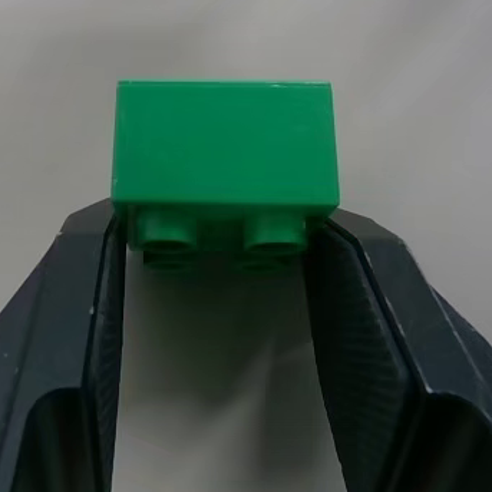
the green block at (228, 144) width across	3.3 cm
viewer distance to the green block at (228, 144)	8.4 cm
